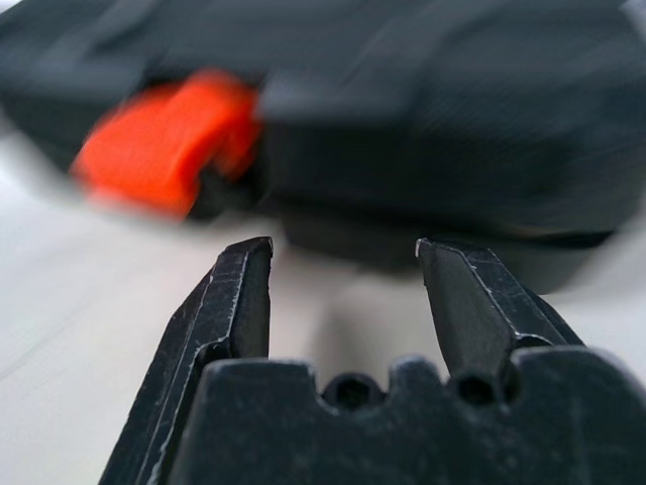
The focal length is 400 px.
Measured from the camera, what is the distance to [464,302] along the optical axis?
76 millimetres

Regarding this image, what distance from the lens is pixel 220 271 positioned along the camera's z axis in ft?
0.250

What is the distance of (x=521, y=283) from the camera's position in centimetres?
7.1

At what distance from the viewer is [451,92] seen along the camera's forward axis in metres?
0.080

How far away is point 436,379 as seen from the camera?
58mm

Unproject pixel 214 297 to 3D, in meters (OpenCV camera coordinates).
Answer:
(-0.018, 0.010, 0.069)

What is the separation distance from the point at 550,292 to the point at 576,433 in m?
0.074

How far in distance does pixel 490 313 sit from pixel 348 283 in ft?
0.187

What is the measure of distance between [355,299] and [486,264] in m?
0.047

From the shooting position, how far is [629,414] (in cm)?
5.2

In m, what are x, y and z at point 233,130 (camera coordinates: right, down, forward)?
(-0.021, -0.026, 0.095)

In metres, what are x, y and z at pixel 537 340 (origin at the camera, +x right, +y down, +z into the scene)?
(0.033, 0.015, 0.060)

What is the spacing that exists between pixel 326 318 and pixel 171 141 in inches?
2.42

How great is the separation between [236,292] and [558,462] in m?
0.051

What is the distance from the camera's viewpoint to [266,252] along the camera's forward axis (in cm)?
9.6

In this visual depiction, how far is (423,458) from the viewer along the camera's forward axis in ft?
0.156

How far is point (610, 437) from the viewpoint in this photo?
4.9cm

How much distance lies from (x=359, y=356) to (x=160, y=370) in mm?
58
